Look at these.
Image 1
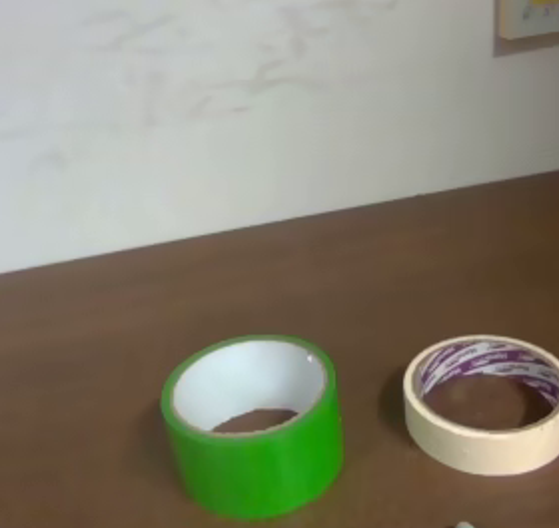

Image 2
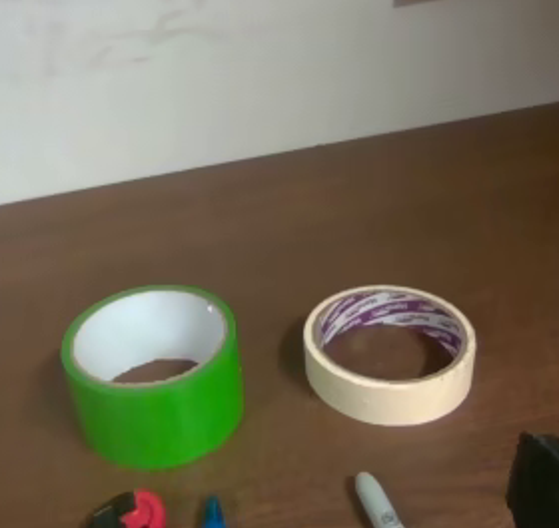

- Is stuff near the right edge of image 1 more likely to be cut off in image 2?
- No
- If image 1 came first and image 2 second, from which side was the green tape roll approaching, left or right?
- Right
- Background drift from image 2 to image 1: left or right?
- Right
